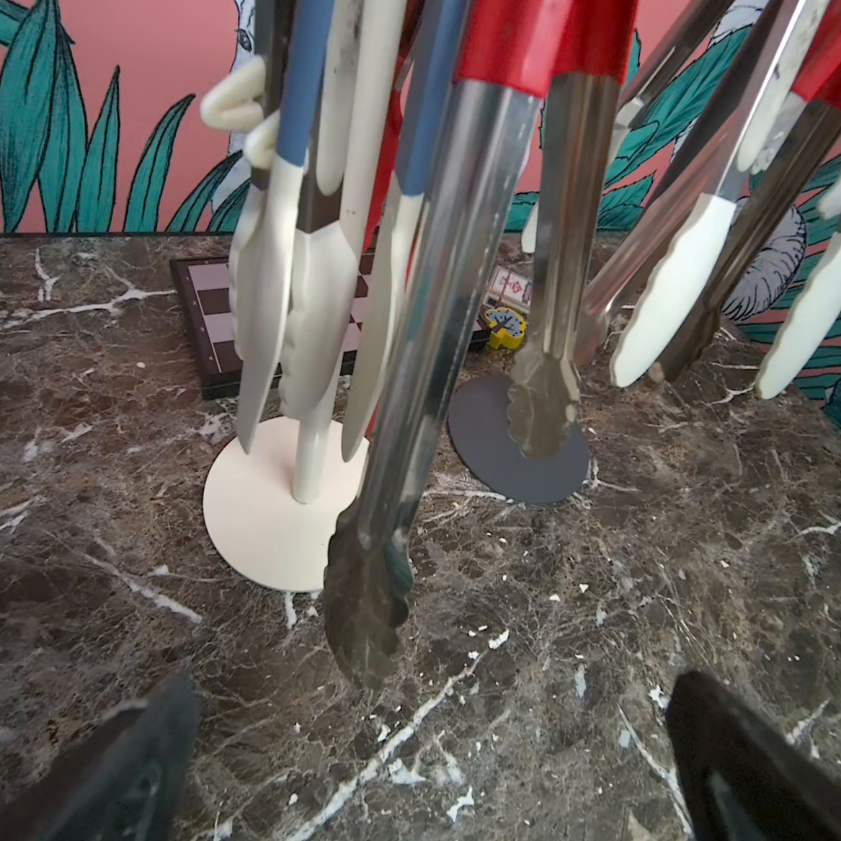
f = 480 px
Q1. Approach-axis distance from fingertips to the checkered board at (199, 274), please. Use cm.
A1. 38.7 cm from the fingertips.

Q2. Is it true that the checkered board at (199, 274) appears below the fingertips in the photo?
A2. No.

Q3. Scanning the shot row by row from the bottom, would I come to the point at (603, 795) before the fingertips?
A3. Yes.

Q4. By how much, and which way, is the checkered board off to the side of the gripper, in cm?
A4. Maybe 20.5 cm to the left.

